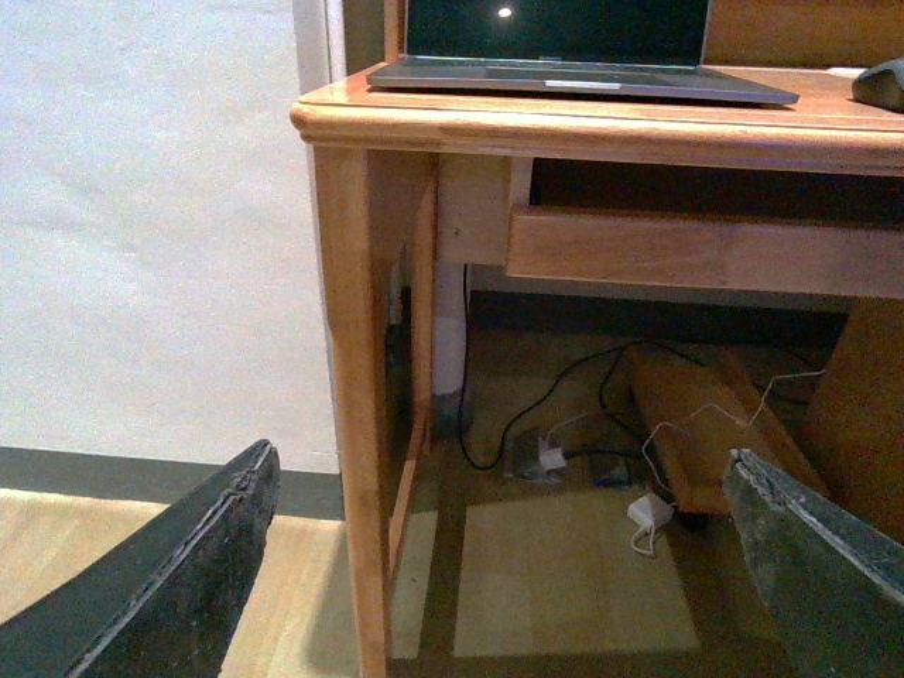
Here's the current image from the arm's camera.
1. Does the extended centerline of the gripper come within 4 centimeters of the desk leg seen at 372,191? Answer in JSON.
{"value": false}
2. What is the distance between the camera and the desk leg seen at 372,191 (cm)? Answer in JSON.
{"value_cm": 39.4}
